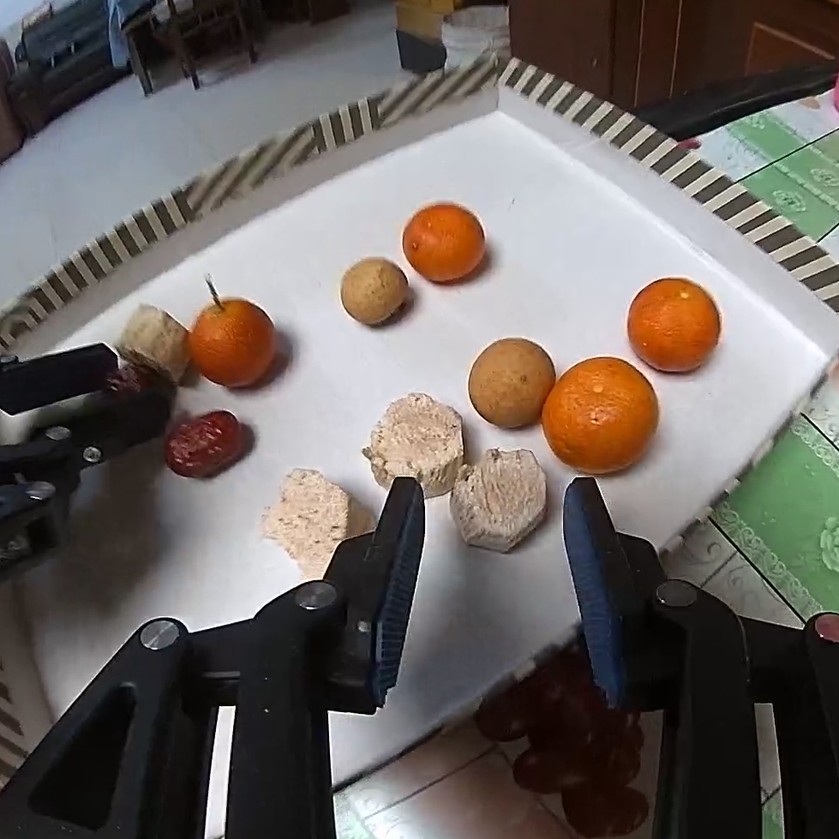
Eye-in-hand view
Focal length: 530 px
the hexagonal pale cake_width (centimeters):
2.9
range to the hexagonal pale cake (centimeters):
13.7
